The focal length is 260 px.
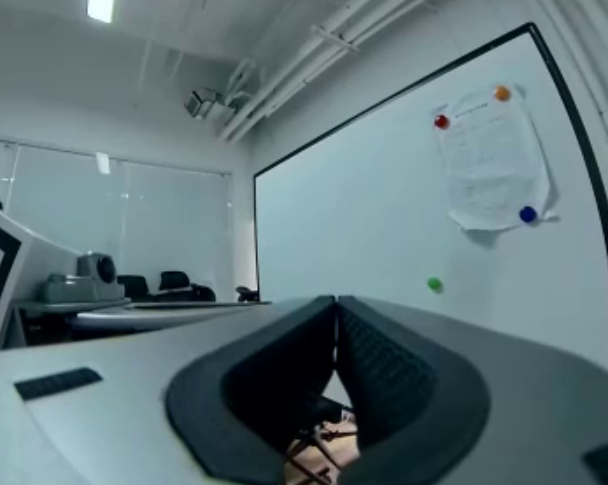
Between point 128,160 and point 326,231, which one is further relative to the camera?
point 128,160

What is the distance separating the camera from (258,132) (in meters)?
3.167

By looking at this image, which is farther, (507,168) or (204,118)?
(204,118)

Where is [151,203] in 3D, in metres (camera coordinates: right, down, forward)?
(-1.664, -0.352, 2.709)

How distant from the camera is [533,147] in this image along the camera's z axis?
36.1 centimetres

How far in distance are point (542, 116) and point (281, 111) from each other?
2.772m

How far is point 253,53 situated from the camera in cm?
235.3

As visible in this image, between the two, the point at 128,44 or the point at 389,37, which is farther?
the point at 128,44

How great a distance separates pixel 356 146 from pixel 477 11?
1.331 meters

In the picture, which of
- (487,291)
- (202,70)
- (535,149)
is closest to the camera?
(535,149)

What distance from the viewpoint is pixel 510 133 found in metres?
0.392

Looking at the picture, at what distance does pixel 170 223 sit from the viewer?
2.817 metres

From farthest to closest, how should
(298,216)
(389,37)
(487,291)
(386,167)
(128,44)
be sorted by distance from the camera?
(128,44) > (389,37) > (298,216) > (386,167) > (487,291)

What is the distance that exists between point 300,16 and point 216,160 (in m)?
1.915

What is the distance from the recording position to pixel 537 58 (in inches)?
12.29

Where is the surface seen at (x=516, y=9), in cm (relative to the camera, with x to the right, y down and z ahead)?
(112.3, -116.6, 77.1)

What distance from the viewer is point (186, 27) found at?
81.10 inches

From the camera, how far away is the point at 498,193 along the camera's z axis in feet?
1.403

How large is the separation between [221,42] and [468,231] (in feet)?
10.120

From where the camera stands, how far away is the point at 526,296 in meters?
0.409

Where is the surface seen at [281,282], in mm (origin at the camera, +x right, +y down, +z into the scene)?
(-90, 160, 1074)

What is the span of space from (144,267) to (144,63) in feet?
6.548

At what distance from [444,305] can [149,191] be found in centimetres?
300.5
